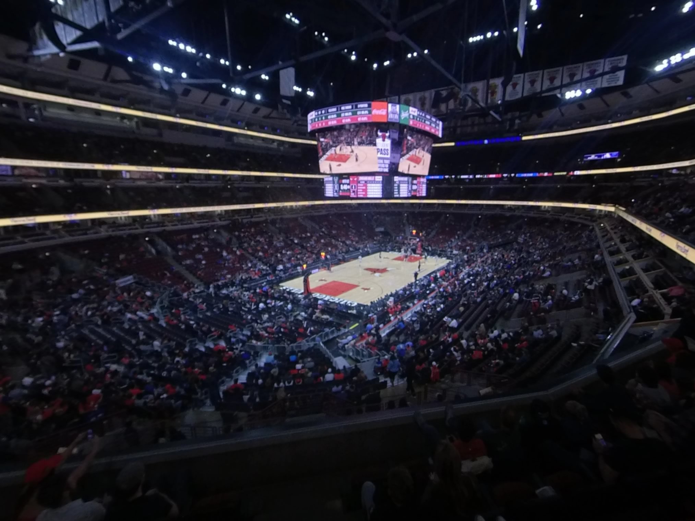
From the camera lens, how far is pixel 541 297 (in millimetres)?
11993

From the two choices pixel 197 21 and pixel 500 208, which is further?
pixel 500 208

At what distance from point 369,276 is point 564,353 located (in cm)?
1847

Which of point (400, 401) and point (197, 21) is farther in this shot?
point (197, 21)

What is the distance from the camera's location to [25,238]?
17771 mm

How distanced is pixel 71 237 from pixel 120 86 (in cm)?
1072

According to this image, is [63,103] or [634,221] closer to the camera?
[634,221]

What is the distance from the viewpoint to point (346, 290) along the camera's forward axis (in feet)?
72.3

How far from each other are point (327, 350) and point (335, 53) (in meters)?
26.3

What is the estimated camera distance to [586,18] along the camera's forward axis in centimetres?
2114

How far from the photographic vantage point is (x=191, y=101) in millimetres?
27323

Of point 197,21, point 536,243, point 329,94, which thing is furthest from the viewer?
point 329,94

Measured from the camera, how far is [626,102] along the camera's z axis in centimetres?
2460

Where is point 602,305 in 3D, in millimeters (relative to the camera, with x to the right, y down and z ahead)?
(8127, 1439, 10074)

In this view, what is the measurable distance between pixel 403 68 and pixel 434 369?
32880mm

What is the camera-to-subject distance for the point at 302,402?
21.5 ft

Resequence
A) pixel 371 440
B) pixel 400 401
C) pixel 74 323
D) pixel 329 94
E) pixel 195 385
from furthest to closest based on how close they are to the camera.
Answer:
1. pixel 329 94
2. pixel 74 323
3. pixel 195 385
4. pixel 400 401
5. pixel 371 440

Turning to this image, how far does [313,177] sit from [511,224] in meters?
21.9

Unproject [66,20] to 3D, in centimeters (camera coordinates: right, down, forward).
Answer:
(-954, -824, 1213)

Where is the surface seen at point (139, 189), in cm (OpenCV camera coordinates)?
(-1466, -511, 2499)

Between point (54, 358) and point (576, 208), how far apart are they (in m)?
33.1

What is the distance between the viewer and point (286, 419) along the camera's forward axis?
496 centimetres

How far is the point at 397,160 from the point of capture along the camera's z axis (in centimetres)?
2253
